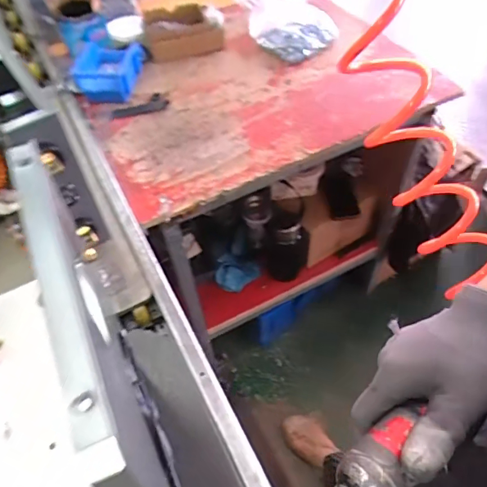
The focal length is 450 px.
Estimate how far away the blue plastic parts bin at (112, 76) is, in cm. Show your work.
Endpoints: (70, 71), (142, 71)
Physical size ≈ 14.9 cm
Apparent size = 142 − 70 = 72 px
Distance = focal length × physical size ÷ apparent size = 450 × 14.9 ÷ 72 = 93.1 cm
